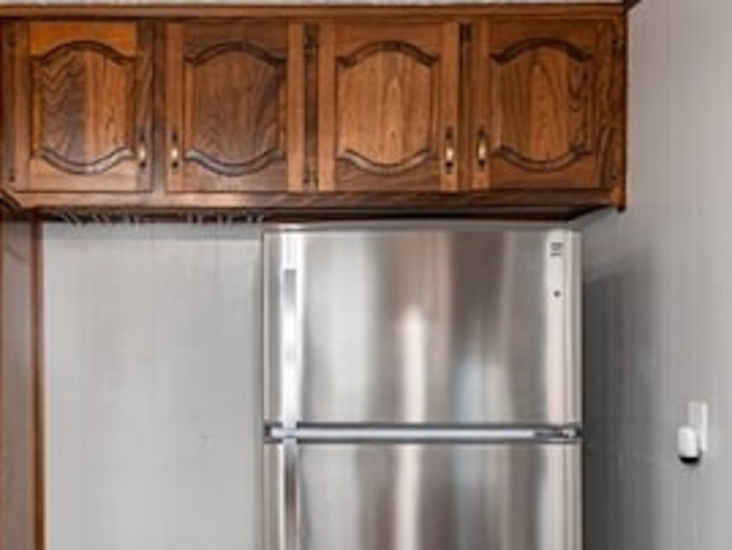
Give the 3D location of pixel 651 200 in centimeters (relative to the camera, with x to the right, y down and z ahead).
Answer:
(80, -21, 308)

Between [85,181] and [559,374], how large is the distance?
4.88 feet

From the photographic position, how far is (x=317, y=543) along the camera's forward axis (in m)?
2.62

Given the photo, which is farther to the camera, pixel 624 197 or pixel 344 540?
pixel 624 197

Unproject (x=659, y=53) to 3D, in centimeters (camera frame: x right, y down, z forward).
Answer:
(80, -62, 304)

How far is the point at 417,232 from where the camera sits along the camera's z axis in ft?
8.83

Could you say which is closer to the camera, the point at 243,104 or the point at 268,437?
the point at 268,437

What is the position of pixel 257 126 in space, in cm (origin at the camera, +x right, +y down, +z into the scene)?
(-34, -45, 312)

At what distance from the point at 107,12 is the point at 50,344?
1.16 meters

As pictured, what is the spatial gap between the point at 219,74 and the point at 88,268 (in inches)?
34.0

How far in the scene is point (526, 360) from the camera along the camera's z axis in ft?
8.93

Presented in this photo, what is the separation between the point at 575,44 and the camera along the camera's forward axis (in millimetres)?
3273

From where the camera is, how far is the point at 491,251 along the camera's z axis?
2.72 m

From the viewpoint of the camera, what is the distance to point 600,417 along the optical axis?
3402 mm

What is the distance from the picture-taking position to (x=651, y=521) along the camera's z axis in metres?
3.02

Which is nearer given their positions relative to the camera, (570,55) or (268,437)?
(268,437)

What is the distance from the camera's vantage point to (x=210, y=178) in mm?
3091

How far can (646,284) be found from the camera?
3.09m

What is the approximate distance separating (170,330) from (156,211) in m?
0.53

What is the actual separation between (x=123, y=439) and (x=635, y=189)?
1852mm

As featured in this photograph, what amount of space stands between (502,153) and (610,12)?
54cm
